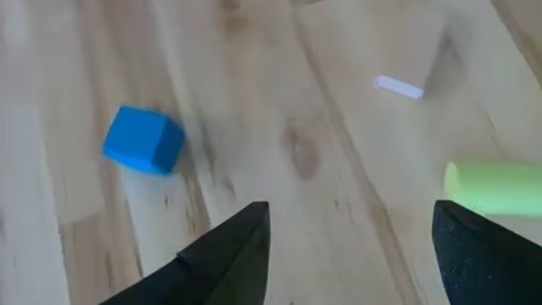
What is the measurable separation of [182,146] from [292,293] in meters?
0.11

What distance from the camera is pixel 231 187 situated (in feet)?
0.86

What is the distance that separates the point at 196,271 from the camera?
0.07m

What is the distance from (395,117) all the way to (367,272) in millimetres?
96

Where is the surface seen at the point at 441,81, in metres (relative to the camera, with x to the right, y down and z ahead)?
(0.110, -0.045, 0.264)

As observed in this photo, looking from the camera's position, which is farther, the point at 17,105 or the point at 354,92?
the point at 17,105

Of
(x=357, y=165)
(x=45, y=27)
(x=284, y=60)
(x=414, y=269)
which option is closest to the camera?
(x=414, y=269)

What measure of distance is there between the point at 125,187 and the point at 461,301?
0.23m

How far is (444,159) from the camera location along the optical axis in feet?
0.82

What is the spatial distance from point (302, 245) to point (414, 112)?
0.11 meters

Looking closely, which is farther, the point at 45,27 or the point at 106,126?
the point at 45,27

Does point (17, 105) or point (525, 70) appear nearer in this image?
point (525, 70)

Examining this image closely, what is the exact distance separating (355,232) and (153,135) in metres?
0.13

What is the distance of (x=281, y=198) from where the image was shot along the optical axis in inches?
10.10

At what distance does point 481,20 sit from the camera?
27.3 centimetres

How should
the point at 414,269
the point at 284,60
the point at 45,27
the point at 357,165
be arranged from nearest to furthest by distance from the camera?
the point at 414,269 < the point at 357,165 < the point at 284,60 < the point at 45,27

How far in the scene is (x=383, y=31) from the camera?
0.28 meters

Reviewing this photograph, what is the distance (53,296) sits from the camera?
259 mm

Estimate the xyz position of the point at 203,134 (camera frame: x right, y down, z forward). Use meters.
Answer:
(-0.042, -0.011, 0.277)

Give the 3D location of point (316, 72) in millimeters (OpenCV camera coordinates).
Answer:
(30, -52, 279)

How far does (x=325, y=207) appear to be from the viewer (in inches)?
9.88

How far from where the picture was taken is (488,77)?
26.0cm

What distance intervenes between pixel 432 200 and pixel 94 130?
21.6cm
